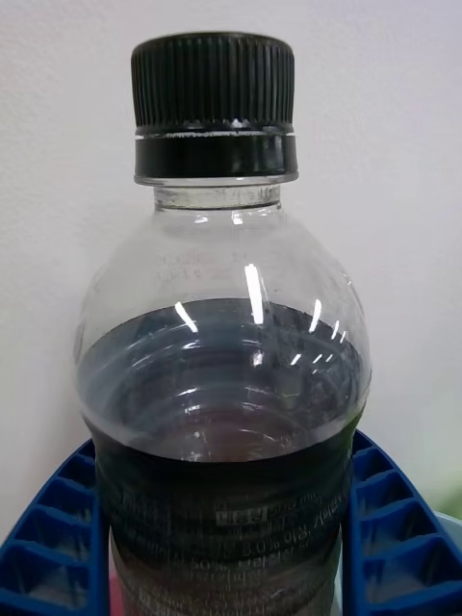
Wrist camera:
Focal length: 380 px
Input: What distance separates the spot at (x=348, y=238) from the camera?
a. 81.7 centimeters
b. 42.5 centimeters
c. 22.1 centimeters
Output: c. 22.1 centimeters
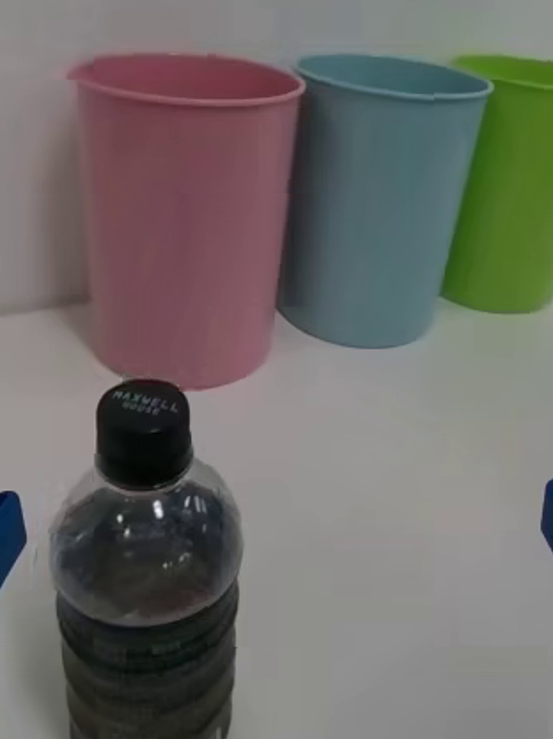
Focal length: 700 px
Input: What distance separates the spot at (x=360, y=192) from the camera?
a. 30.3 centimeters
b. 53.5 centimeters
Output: b. 53.5 centimeters
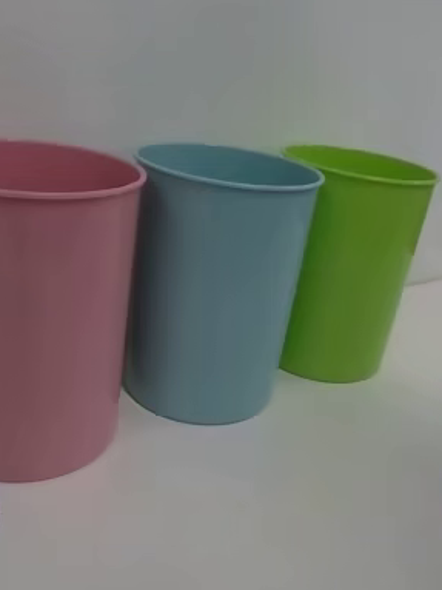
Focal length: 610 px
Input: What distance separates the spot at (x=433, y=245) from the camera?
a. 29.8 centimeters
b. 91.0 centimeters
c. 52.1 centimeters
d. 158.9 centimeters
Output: b. 91.0 centimeters
